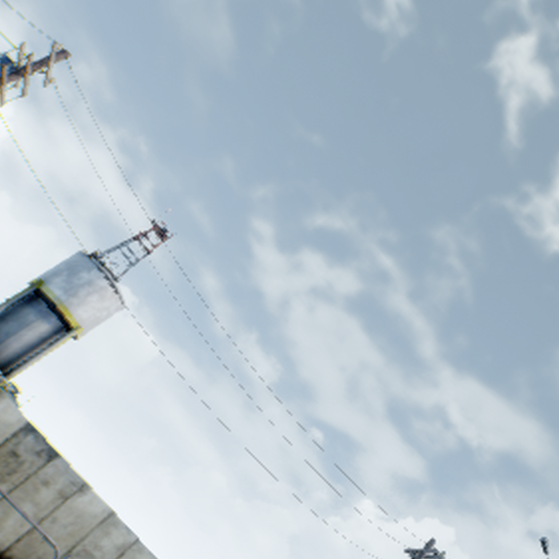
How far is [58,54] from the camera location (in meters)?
17.9

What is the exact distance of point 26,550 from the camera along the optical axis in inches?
763

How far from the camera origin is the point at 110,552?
20.2m

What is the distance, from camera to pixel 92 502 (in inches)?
798

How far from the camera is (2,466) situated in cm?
1959

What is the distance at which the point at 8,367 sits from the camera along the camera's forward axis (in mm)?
37269

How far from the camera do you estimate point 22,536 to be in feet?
63.7

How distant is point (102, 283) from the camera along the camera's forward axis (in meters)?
39.0

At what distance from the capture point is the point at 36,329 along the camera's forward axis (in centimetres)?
3772
